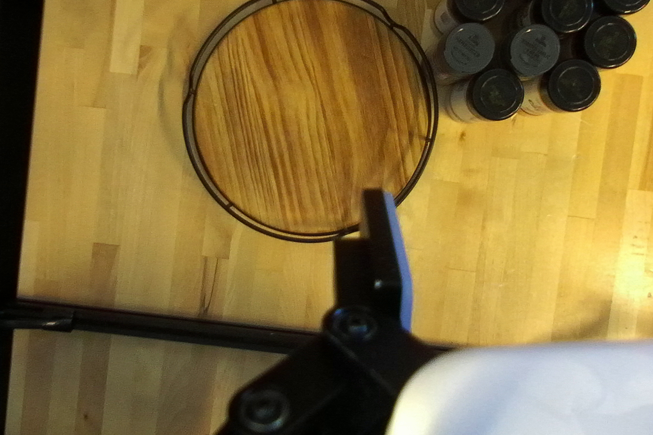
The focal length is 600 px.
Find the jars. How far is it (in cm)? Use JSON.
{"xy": [564, 6], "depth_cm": 49.5}
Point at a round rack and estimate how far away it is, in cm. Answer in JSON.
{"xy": [302, 116], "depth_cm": 58.6}
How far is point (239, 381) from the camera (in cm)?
62.7
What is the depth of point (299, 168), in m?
0.589
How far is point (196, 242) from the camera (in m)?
0.620
